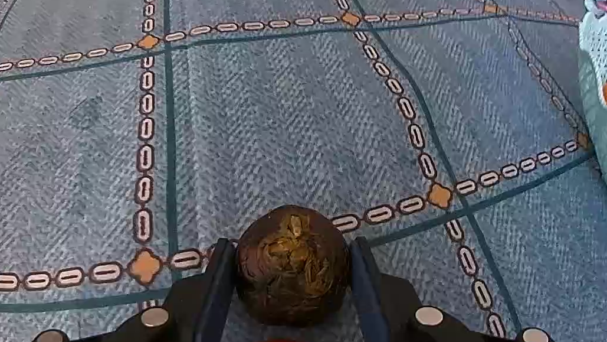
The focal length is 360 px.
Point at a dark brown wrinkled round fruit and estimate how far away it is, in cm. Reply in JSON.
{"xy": [294, 270], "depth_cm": 10.4}
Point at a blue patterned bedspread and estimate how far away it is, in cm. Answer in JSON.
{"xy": [41, 147], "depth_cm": 14.1}
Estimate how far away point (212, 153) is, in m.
0.15
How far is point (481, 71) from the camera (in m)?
0.20
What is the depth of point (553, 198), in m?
0.15
